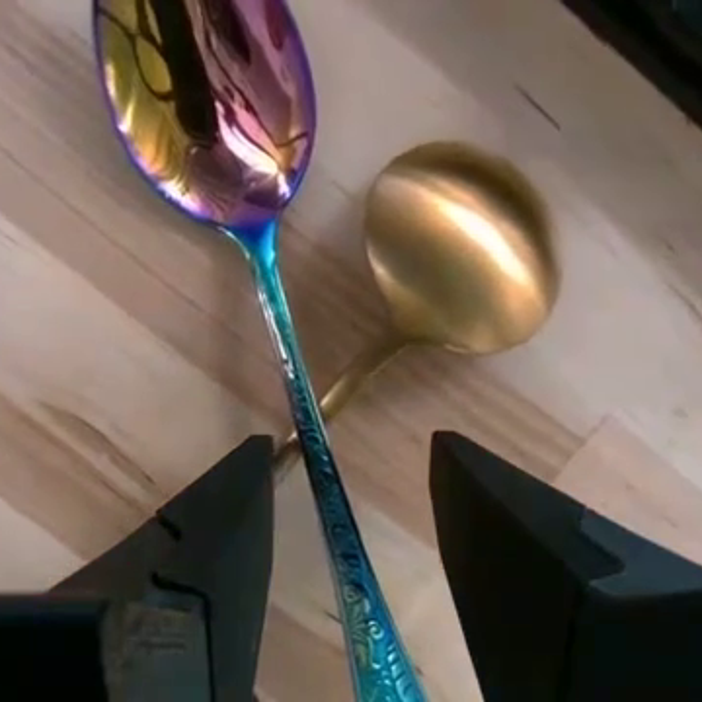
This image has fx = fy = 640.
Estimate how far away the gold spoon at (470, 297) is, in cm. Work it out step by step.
True size ~ 3.2 cm
Endpoints: (375, 276), (546, 315)
Apparent size = sqrt((546 - 375)**2 + (315 - 276)**2) = 175 px
Depth = focal length * true size / apparent size = 640 * 3.2 / 175 = 11.7 cm
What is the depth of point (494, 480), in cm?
8.4
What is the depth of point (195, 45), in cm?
10.6
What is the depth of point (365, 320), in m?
0.125
